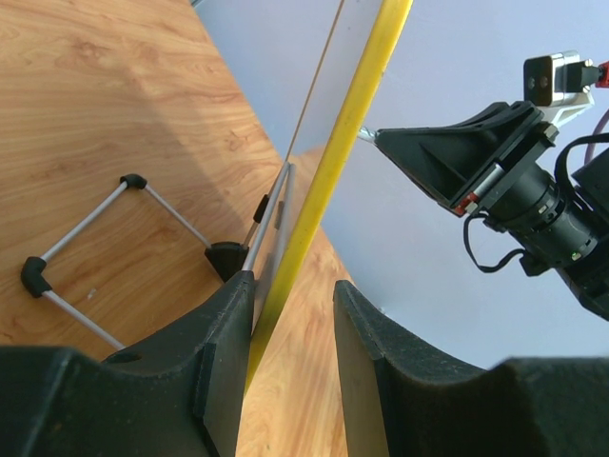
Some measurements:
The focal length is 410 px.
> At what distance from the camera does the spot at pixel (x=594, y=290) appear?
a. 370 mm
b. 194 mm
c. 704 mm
a
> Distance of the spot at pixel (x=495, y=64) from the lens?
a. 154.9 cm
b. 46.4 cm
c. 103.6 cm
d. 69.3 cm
d
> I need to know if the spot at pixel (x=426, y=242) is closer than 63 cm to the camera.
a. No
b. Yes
a
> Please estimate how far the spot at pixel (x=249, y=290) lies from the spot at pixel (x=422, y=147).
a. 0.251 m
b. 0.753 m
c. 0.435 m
a
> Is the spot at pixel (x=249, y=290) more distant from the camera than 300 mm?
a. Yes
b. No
b
